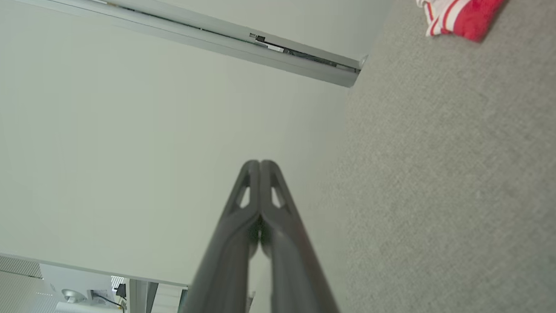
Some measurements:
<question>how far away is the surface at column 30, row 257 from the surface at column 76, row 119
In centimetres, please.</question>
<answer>roughly 68.4 cm</answer>
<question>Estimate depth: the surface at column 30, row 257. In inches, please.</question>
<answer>roughly 40.0 in</answer>
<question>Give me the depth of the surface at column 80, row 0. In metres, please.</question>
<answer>roughly 0.562 m</answer>
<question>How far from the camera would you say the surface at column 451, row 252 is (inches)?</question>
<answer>roughly 7.1 in</answer>
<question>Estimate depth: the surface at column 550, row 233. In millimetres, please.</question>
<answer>roughly 133 mm</answer>
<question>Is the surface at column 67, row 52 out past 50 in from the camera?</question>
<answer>no</answer>
